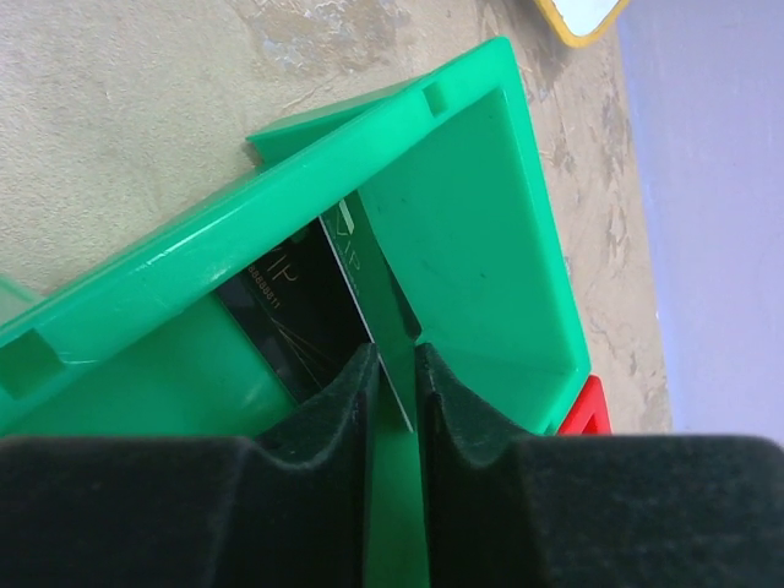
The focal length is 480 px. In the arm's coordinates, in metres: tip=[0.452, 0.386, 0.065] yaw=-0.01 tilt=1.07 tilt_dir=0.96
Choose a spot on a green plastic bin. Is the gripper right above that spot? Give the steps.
Green plastic bin: pixel (153, 306)
Going straight down, the gripper lands at: (321, 337)
Error right in the picture ≈ -0.080 m
Error up in the picture ≈ 0.022 m
Picture right, in the arm's axes = (cos(yaw), sin(yaw)) = (cos(-0.01), sin(-0.01)) = (1.000, -0.010)
Picture up, in the arm's axes = (-sin(yaw), cos(yaw)) = (0.010, 1.000)
Move = error right × picture right + error up × picture up = -0.080 × (1.000, -0.010) + 0.022 × (0.010, 1.000) = (-0.080, 0.023) m
Goal = tip + move = (0.452, 0.386) + (-0.080, 0.023) = (0.372, 0.409) m
Length of the move = √((-0.080)² + 0.023²) = 0.083 m
Lined up (within 0.02 m)? 0.083 ≥ 0.02, so no
